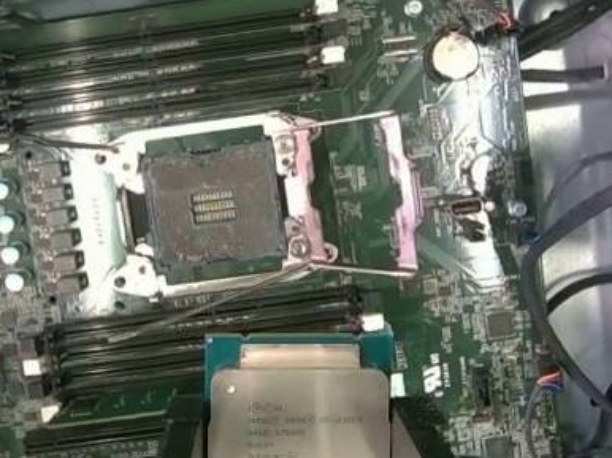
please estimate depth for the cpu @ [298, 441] 14.9cm or so.
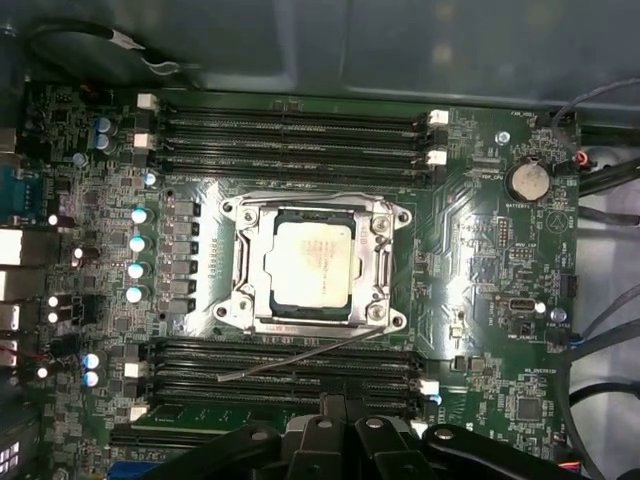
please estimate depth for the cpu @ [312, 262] 20.8cm or so.
